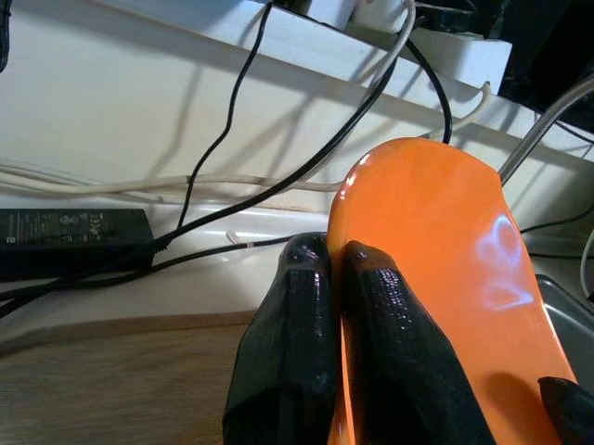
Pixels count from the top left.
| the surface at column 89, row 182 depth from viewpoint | 0.331 metres. |
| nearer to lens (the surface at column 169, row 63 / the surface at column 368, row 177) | The surface at column 368, row 177. |
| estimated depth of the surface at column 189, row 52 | 0.310 metres. |
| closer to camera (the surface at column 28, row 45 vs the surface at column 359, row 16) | The surface at column 28, row 45. |
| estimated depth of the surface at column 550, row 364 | 0.199 metres. |
